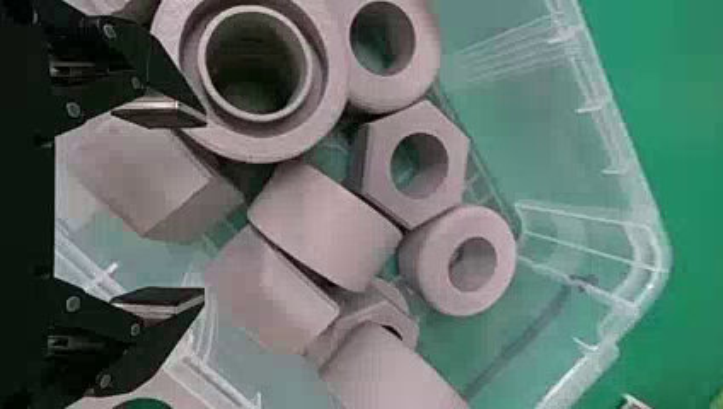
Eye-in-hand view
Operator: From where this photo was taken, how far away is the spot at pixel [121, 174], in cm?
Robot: 18 centimetres.
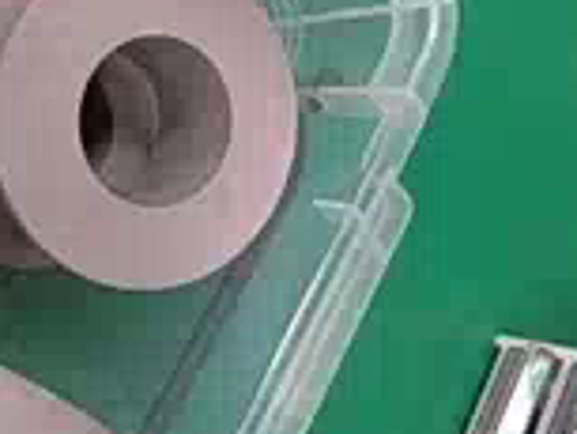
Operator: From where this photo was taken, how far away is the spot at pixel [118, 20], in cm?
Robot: 22 centimetres.
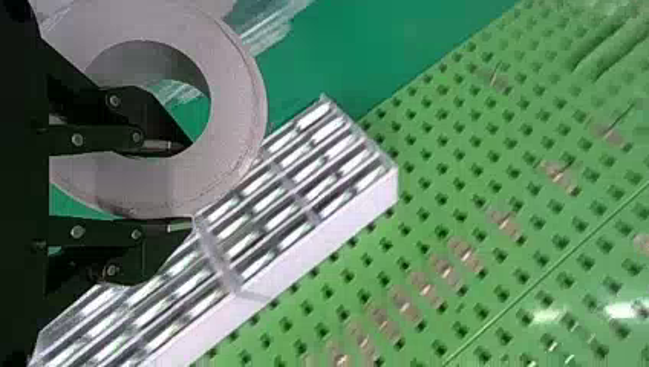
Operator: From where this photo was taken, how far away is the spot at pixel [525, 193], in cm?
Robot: 65 centimetres.
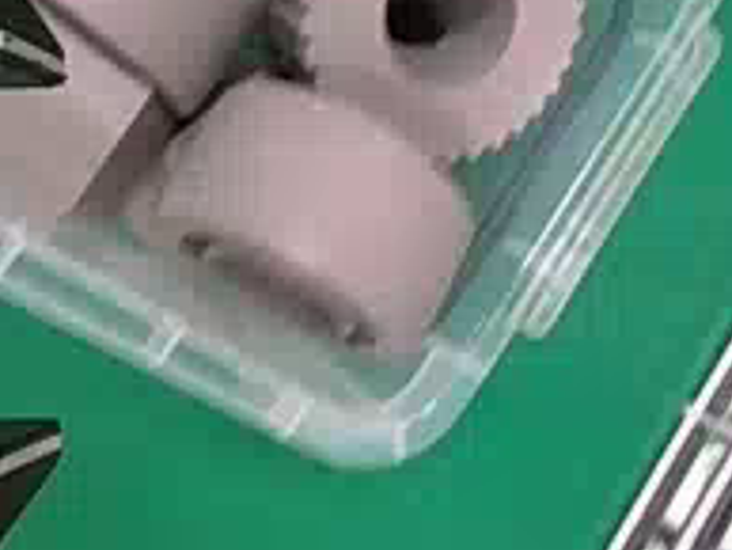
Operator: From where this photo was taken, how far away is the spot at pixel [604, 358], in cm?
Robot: 51 centimetres.
